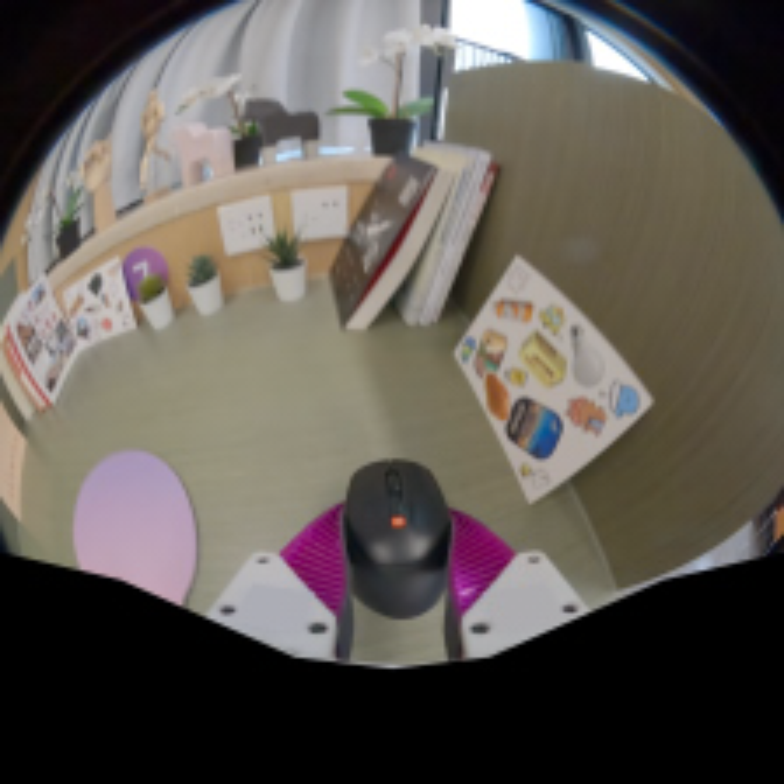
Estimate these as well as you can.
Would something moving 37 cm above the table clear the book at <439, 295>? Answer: Yes
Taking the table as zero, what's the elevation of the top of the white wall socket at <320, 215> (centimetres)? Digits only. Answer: 16.0
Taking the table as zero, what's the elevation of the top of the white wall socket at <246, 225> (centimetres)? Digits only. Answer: 16.2
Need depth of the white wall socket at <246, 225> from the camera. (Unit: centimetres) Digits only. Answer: 39.5
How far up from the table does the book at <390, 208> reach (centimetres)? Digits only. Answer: 21.3
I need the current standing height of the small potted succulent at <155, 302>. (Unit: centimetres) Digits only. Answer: 8.9
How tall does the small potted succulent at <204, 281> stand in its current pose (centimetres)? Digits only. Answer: 9.4
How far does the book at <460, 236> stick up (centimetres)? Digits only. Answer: 24.2
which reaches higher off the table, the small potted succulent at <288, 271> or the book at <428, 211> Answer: book
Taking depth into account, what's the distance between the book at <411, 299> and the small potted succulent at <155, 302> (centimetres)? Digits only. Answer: 42.1
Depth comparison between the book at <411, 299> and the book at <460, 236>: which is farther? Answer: book at <411, 299>
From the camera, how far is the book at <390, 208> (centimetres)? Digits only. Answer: 34.5
